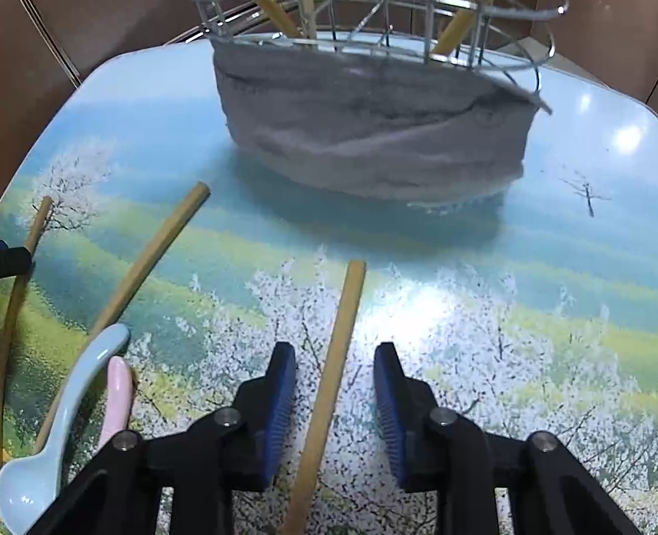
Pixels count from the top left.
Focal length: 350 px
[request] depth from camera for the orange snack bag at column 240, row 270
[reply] I can't spot any orange snack bag.
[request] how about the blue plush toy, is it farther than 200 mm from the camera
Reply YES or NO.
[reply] No blue plush toy in view, so I can't say.
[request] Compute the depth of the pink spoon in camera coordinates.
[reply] Roughly 129 mm.
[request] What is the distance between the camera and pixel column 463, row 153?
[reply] Roughly 108 mm.
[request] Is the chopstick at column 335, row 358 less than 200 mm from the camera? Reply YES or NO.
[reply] YES.
